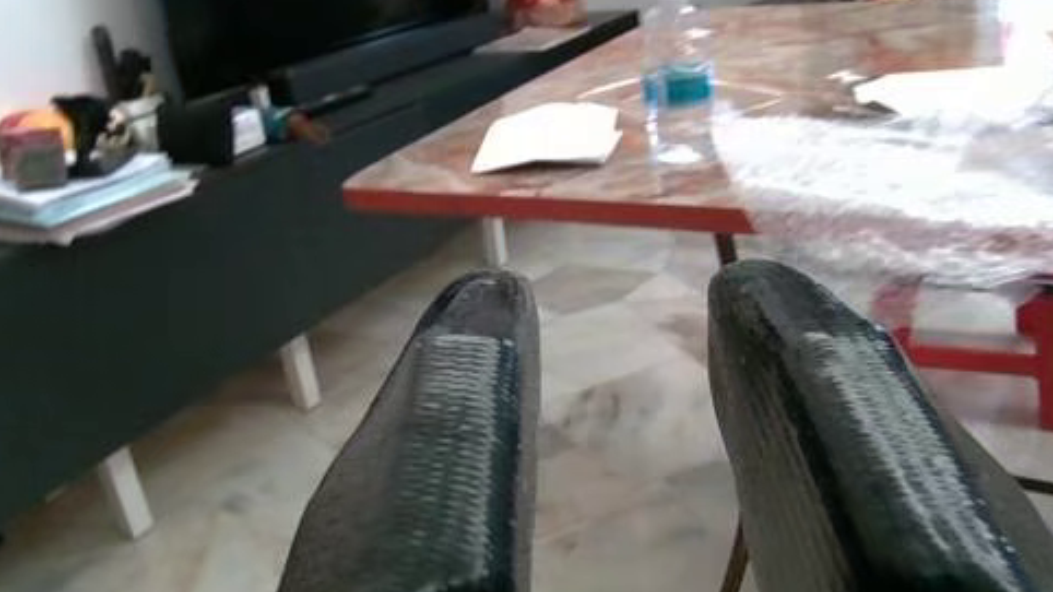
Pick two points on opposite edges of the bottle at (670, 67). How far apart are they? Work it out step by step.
Actual span ≈ 4.9 cm
Opposite edges: (643, 67), (711, 67)
Span in the image = 711 − 643 = 68 px
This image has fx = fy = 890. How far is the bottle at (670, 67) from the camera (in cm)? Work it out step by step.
Depth = focal length × actual span ÷ span in the image = 890 × 4.9 ÷ 68 = 64.1 cm
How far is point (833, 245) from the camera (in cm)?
51.3
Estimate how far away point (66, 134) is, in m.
1.363
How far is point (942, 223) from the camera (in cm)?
48.7
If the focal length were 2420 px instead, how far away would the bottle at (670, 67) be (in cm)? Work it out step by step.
Depth = focal length × actual span ÷ span in the image = 2420 × 4.9 ÷ 68 = 174.4 cm
